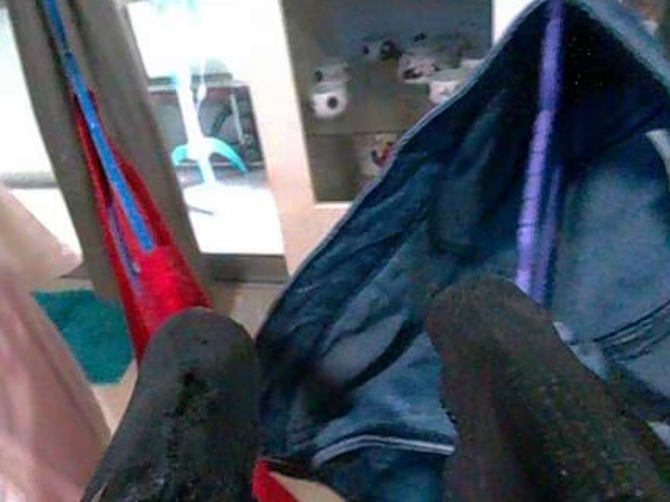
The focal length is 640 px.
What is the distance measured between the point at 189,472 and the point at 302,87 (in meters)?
0.88

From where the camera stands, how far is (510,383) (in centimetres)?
7.2

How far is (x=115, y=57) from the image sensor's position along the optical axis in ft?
3.88

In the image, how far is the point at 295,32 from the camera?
868 millimetres

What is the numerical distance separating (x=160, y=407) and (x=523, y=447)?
3.9 centimetres

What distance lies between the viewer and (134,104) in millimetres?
1226

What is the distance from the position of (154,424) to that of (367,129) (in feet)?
2.92

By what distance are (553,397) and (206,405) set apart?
37 millimetres

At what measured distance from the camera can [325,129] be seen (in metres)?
0.93

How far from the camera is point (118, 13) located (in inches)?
45.06

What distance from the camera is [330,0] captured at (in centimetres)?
84.9

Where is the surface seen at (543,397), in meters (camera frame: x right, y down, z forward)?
(0.022, 0.016, 0.068)

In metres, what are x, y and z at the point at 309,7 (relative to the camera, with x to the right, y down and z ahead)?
(-0.034, -0.323, 0.854)

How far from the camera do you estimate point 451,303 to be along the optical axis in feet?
0.31

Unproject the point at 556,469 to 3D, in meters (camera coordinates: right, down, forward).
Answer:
(0.022, 0.022, 0.063)

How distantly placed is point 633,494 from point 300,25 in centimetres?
87.2

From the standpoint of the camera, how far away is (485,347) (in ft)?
0.27
